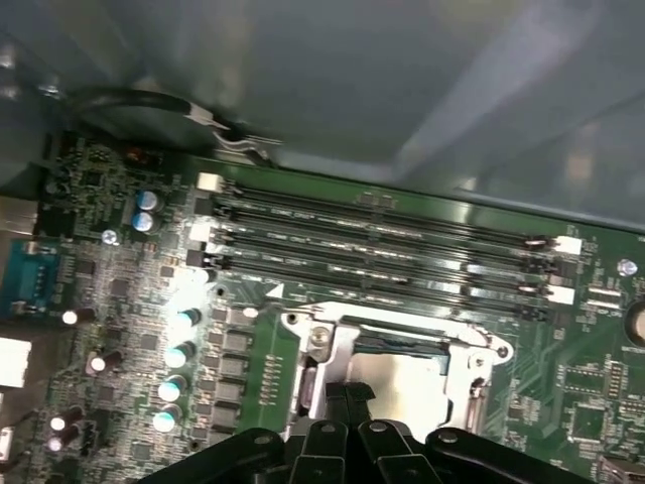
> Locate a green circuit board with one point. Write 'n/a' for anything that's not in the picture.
132,293
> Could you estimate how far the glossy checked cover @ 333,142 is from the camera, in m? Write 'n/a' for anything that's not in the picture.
n/a
